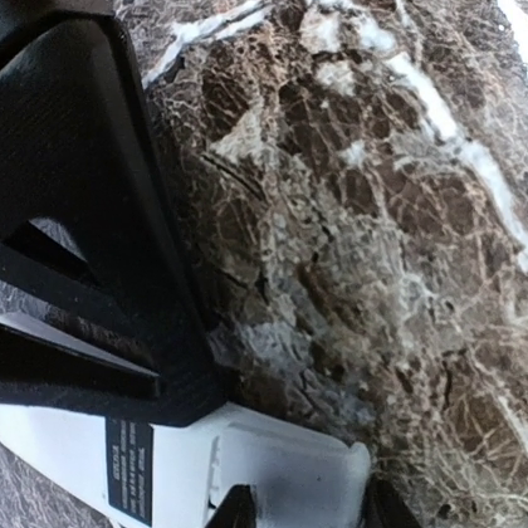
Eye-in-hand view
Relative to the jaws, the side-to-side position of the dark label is 49 millimeters left.
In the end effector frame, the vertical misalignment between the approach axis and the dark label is 2 millimeters up.
